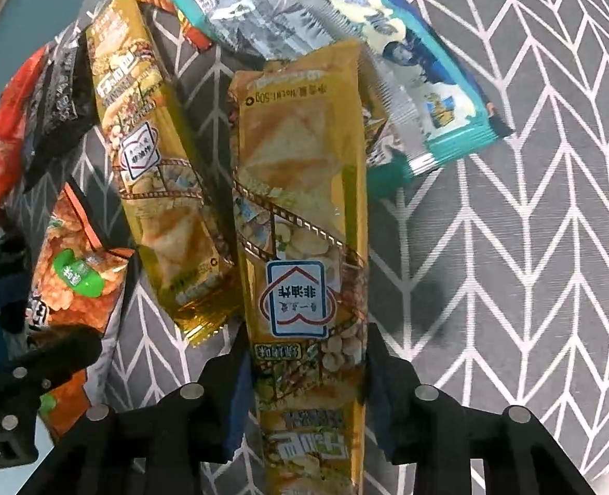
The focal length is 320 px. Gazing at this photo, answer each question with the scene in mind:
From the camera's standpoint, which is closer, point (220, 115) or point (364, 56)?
point (364, 56)

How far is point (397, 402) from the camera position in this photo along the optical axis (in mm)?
73

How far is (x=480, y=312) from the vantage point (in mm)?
111

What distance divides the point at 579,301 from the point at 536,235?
0.038 meters

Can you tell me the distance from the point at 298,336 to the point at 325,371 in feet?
0.045

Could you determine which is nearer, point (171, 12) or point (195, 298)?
point (195, 298)

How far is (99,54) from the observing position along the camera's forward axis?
0.126 m

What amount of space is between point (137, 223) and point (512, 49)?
0.182 meters

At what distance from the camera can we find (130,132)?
11.6cm

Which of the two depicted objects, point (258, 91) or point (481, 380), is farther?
point (481, 380)

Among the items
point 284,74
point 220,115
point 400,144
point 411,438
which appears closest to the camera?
point 411,438

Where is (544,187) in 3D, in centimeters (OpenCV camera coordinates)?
(9.9, -2.5, 10.3)

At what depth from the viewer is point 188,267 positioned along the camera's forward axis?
0.356 ft

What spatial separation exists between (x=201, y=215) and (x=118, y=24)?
13.6 centimetres

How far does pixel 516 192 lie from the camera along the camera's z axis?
0.351ft

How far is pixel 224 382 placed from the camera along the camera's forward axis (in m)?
0.081

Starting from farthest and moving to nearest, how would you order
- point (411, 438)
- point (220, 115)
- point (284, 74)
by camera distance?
point (220, 115) → point (284, 74) → point (411, 438)

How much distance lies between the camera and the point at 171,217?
11.0cm

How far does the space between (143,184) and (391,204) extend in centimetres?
9.7

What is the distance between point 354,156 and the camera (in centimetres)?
8.4

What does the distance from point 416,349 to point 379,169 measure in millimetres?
71

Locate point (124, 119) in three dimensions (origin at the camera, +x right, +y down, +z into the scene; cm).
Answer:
(-7.9, -5.6, 11.7)

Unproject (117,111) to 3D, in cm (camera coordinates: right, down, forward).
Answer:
(-8.5, -6.2, 11.9)
